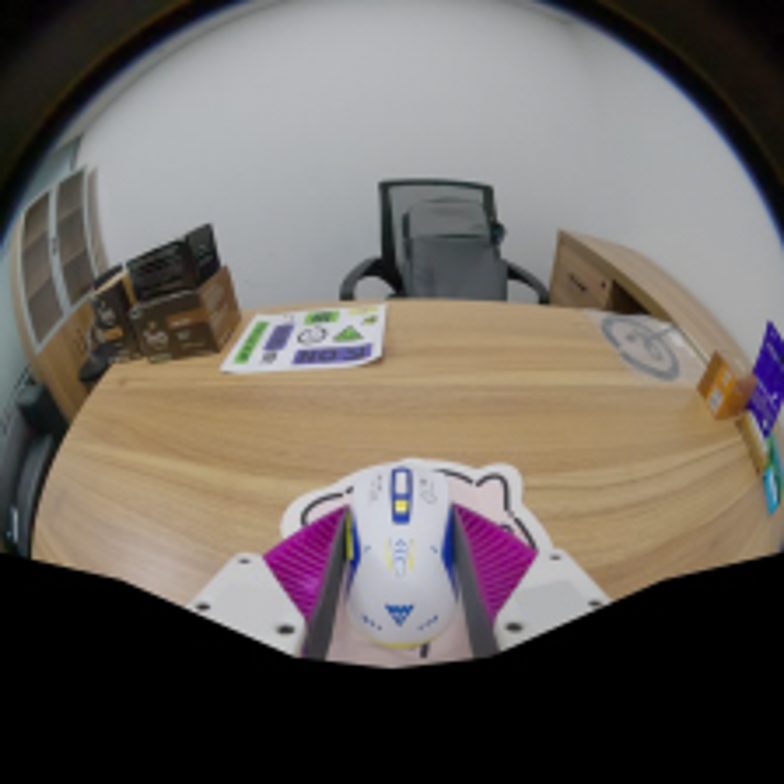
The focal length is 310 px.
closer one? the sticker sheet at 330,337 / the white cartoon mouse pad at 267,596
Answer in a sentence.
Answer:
In the comparison between the sticker sheet at 330,337 and the white cartoon mouse pad at 267,596, the closer to the camera is the white cartoon mouse pad.
